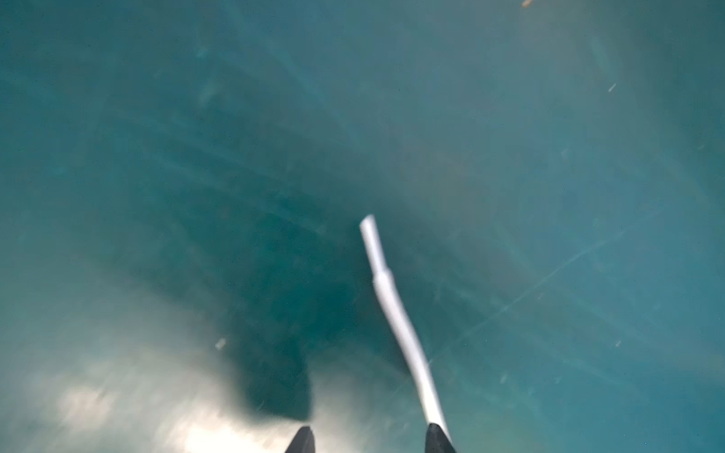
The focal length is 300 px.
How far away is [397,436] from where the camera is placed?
108 mm

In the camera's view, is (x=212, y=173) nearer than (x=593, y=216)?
Yes

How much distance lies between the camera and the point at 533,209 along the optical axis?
0.377ft

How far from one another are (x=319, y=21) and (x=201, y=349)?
100 millimetres

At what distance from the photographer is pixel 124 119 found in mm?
87

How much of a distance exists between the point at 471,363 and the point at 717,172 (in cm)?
13.7

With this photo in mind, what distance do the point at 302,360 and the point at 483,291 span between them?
0.230 ft

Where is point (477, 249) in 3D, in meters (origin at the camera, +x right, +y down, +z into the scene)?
(0.043, 0.009, 0.111)

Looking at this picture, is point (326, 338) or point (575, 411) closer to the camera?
point (326, 338)

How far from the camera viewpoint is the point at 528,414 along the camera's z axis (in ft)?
0.40

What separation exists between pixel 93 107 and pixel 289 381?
0.09m

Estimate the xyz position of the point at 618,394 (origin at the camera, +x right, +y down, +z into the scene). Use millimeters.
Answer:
(119, 72, 130)

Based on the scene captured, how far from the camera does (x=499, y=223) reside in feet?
0.37

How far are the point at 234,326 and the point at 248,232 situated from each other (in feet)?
0.09

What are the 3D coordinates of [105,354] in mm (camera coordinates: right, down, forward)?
(-75, 35, 88)

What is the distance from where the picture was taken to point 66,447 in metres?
0.09

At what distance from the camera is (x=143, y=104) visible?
8.8 centimetres

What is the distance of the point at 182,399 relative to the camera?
0.09 m

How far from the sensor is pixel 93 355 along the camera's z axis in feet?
0.29

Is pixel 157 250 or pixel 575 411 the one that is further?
pixel 575 411

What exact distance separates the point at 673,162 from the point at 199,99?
181mm
